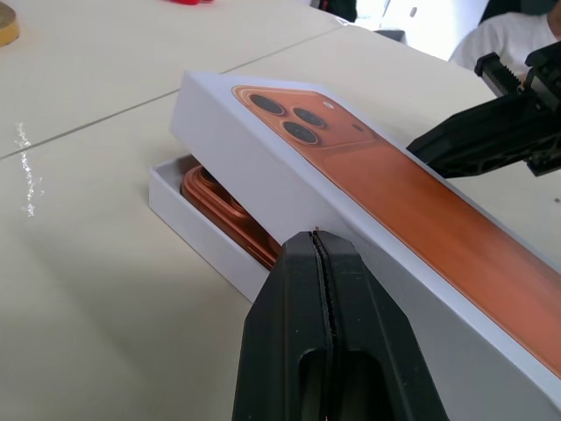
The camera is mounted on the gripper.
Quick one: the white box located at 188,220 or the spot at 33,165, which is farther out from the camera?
the spot at 33,165
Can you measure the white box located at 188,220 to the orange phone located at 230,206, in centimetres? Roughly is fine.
approximately 2 cm
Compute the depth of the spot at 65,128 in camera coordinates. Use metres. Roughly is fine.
approximately 0.20 m
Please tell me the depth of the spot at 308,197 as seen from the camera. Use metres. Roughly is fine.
approximately 0.10 m
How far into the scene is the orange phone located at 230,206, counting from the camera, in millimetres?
approximately 136 mm
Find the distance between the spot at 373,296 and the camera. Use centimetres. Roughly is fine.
approximately 7 cm
